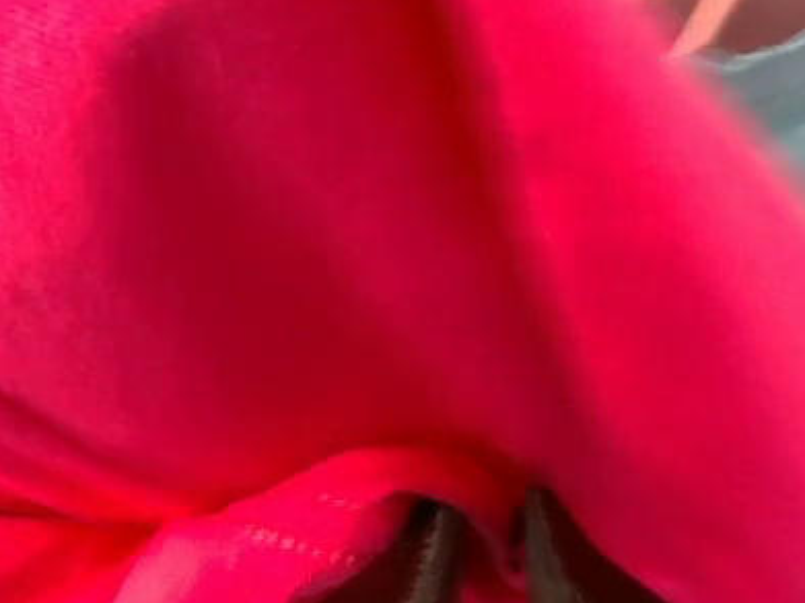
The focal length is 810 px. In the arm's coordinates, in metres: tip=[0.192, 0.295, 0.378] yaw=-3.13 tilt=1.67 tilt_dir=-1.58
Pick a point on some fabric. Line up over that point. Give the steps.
Fabric: at (266, 221)
Going straight down, the gripper lands at: (490, 504)
Gap right in the image ≈ -0.018 m
Gap up in the image ≈ 0.004 m
Image right, in the arm's axes = (cos(yaw), sin(yaw)) = (cos(-3.13), sin(-3.13)) = (-1.000, -0.012)
Image up, in the arm's axes = (-sin(yaw), cos(yaw)) = (0.012, -1.000)
Move = gap right × image right + gap up × image up = -0.018 × (-1.000, -0.012) + 0.004 × (0.012, -1.000) = (0.018, -0.004) m
New position = tip + move = (0.192, 0.295) + (0.018, -0.004) = (0.210, 0.291) m
Length of the move = √(0.018² + (-0.004)²) = 0.018 m
Lined up already (within 0.02 m)? 0.018 < 0.02, so yes
